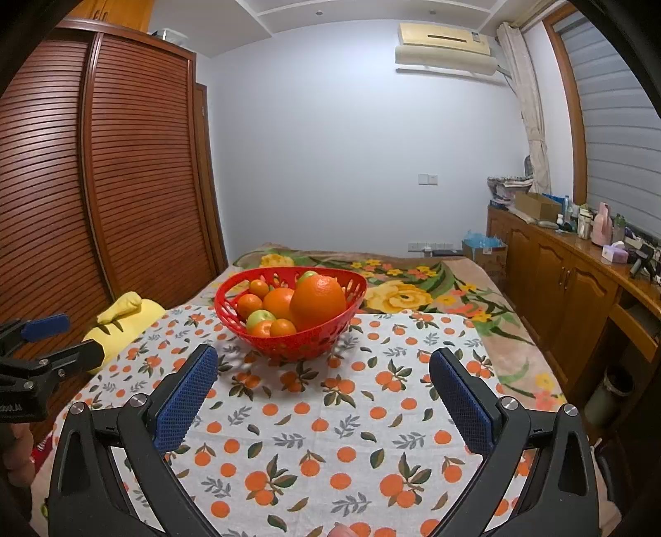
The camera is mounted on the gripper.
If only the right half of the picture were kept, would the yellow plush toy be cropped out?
yes
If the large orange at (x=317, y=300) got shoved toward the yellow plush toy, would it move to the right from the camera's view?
no
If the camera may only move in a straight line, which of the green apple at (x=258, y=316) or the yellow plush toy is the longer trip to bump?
the yellow plush toy
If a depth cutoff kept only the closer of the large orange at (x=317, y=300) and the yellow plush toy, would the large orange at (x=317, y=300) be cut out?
no
